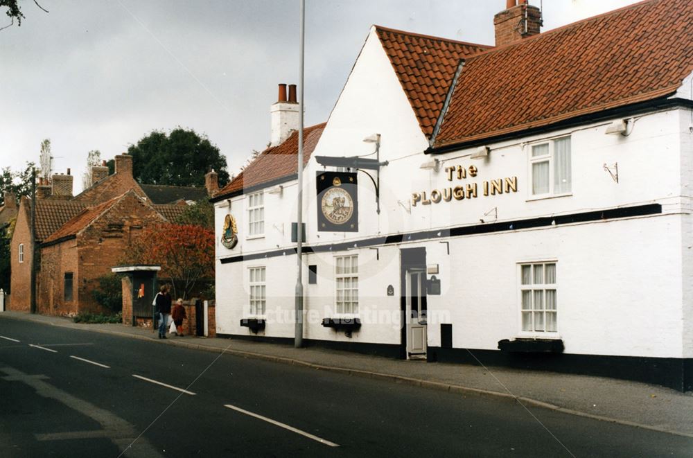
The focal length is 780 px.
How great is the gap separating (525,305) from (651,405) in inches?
205

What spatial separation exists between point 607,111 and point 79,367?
523 inches

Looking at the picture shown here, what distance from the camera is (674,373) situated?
1441cm

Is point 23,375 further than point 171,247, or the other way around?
point 171,247

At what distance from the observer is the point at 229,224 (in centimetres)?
3075

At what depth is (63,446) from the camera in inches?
372

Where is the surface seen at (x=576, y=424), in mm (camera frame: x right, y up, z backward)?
(3347, -2839, -11328)

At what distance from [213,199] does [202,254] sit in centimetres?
653

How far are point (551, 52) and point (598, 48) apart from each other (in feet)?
5.59

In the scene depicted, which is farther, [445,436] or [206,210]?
[206,210]

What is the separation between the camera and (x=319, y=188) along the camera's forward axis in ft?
70.5

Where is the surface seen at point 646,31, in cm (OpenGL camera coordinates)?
(656, 432, -1706)

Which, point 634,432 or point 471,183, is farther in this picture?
point 471,183

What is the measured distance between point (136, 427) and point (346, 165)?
12.0 m

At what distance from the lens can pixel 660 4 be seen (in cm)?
1745

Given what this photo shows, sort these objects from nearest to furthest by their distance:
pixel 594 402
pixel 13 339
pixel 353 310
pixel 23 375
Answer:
pixel 594 402 < pixel 23 375 < pixel 353 310 < pixel 13 339

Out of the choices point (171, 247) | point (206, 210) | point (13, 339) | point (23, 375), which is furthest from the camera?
point (206, 210)

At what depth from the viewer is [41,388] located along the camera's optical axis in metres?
14.9

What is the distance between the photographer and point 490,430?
10.7m

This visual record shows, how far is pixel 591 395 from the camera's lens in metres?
13.7

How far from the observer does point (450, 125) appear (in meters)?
20.4

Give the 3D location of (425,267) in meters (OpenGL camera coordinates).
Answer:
(2.10, -1.01, -20.66)

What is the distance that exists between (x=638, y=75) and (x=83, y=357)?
1572 cm
